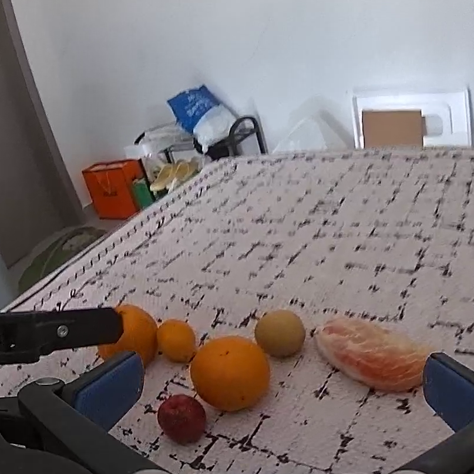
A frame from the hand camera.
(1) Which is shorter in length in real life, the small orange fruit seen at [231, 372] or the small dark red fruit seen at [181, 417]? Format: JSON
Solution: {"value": "small dark red fruit"}
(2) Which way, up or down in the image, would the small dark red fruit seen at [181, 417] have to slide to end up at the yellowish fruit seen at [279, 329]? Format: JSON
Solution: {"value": "up"}
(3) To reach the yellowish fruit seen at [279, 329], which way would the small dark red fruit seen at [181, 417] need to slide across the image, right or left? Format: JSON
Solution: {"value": "right"}
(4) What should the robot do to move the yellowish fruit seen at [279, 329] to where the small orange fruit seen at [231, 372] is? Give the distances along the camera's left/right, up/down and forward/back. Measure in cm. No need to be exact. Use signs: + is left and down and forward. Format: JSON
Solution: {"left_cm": 2, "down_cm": 1, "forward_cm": -3}
